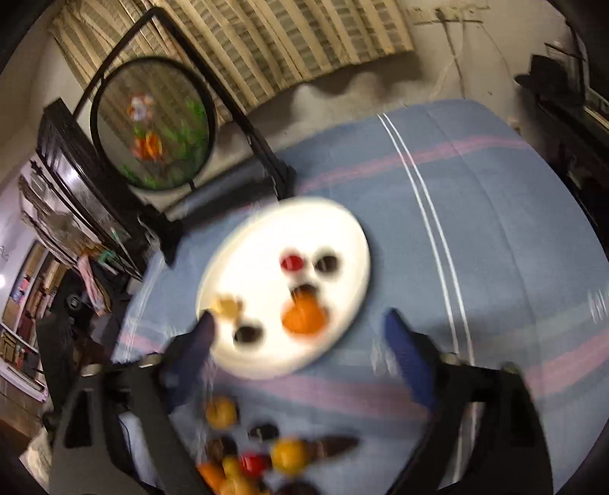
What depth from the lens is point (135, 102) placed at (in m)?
0.28

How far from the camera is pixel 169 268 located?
1.664ft

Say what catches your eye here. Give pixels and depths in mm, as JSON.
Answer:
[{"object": "round painted disc", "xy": [152, 122], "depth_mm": 314}]

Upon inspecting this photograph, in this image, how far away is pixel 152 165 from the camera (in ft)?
1.26

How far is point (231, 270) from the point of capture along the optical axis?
370 millimetres

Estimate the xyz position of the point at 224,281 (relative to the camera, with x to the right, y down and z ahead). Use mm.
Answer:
(-124, 53, 361)

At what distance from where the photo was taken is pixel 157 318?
409mm

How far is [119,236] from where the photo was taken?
1.36m

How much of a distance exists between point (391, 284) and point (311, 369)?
12.5 centimetres

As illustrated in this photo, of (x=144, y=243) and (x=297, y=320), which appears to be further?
(x=144, y=243)

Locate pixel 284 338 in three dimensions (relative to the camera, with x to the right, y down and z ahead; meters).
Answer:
(-0.020, 0.104, 0.259)

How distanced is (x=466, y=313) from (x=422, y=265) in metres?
0.07

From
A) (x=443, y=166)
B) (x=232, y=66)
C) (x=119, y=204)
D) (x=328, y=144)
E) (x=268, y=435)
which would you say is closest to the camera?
(x=268, y=435)

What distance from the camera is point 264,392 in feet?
0.76

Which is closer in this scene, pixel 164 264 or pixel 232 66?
pixel 164 264

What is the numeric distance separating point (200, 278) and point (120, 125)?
356 millimetres

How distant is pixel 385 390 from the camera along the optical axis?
0.18m

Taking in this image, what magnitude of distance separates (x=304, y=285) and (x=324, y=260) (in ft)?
0.12
